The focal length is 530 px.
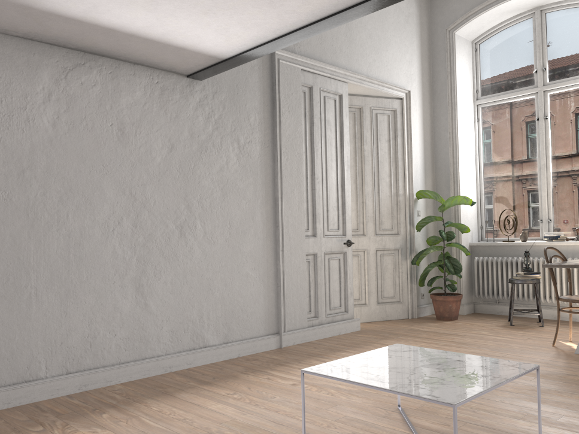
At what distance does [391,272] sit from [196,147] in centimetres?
325

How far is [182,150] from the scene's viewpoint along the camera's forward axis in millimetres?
4474

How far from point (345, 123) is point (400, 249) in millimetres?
1798

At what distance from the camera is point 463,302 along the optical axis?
22.9 feet

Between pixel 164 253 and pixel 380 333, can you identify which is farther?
pixel 380 333

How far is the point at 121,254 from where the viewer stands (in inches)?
159

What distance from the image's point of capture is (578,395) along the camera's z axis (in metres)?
3.41

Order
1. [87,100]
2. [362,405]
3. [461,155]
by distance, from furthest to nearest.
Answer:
[461,155] > [87,100] > [362,405]

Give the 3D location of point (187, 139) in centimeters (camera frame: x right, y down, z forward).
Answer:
(-87, -66, 452)

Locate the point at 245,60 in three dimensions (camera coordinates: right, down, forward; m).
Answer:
(-0.34, -1.21, 4.13)

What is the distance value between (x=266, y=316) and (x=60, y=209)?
2161 millimetres

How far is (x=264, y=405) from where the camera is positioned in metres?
3.35

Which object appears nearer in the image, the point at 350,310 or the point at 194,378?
the point at 194,378

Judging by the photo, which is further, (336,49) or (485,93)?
(485,93)

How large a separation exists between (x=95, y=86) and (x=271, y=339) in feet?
8.90

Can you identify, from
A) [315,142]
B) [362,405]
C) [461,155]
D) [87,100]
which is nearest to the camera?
[362,405]

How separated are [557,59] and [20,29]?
6062 millimetres

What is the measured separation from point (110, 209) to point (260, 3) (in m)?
1.88

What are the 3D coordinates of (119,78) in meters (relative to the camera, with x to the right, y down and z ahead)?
(-1.31, -1.07, 4.11)

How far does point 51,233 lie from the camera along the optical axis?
3.69m

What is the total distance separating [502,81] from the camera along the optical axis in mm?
7168

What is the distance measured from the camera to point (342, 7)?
3267 mm

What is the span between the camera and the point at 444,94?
721 cm
